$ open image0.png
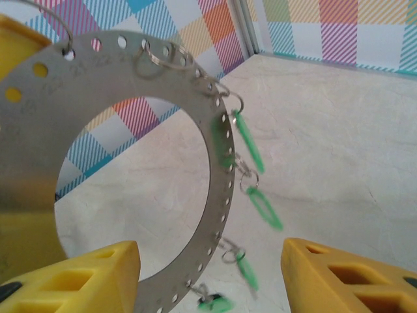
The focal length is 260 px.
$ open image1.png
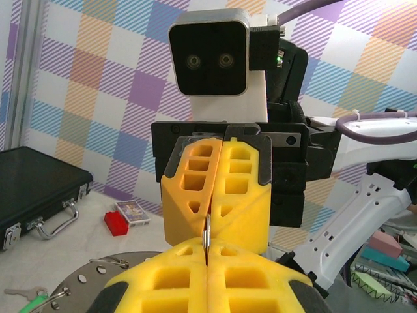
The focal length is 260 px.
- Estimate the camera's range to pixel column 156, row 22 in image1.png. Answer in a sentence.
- Looking through the camera, pixel column 156, row 22 in image1.png is about 65.0 centimeters away.
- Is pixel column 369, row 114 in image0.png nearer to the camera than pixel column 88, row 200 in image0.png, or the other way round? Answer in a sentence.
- Comparing pixel column 88, row 200 in image0.png and pixel column 369, row 114 in image0.png, the smaller distance from the camera belongs to pixel column 369, row 114 in image0.png.
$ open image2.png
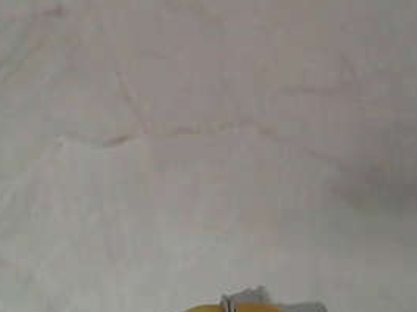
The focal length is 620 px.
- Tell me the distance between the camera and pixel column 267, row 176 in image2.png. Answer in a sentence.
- The depth of pixel column 267, row 176 in image2.png is 19.7 centimeters.
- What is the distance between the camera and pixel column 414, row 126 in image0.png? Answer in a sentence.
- The scene depth at pixel column 414, row 126 in image0.png is 39.4 centimeters.
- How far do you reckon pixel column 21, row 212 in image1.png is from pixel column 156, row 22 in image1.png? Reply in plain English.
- Straight-line distance, pixel column 21, row 212 in image1.png to pixel column 156, row 22 in image1.png: 52.8 centimeters.
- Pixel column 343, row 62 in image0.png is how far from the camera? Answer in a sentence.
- Pixel column 343, row 62 in image0.png sits 59.9 centimeters from the camera.
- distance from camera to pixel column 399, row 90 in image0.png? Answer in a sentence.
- Pixel column 399, row 90 in image0.png lies at roughly 45.7 centimeters from the camera.
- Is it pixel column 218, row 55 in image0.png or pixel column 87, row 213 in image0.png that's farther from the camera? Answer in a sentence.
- Between pixel column 218, row 55 in image0.png and pixel column 87, row 213 in image0.png, the more distant from the lens is pixel column 218, row 55 in image0.png.
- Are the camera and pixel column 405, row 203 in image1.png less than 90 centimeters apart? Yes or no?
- Yes.
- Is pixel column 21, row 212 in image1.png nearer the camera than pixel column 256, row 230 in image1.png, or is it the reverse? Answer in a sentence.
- When pixel column 21, row 212 in image1.png and pixel column 256, row 230 in image1.png are compared by distance to the camera, the closer is pixel column 256, row 230 in image1.png.
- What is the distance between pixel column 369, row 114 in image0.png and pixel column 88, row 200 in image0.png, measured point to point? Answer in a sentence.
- The actual distance between pixel column 369, row 114 in image0.png and pixel column 88, row 200 in image0.png is close to 60.3 centimeters.
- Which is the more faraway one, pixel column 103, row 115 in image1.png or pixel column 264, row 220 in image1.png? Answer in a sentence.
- From the camera's viewpoint, the farther of pixel column 103, row 115 in image1.png and pixel column 264, row 220 in image1.png is pixel column 103, row 115 in image1.png.
